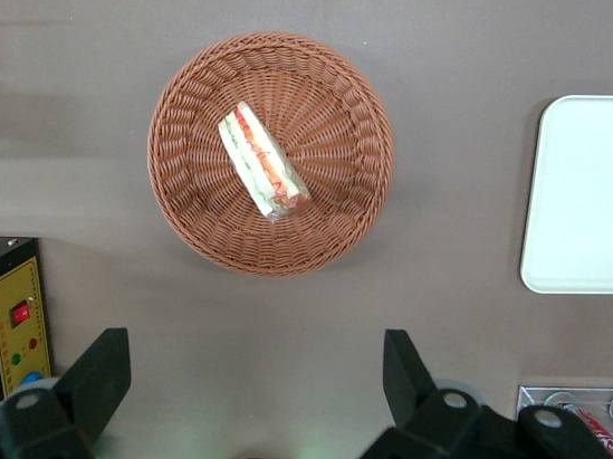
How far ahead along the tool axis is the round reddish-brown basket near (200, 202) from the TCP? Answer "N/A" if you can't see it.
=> 40.8 cm
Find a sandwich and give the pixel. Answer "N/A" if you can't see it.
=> (264, 162)
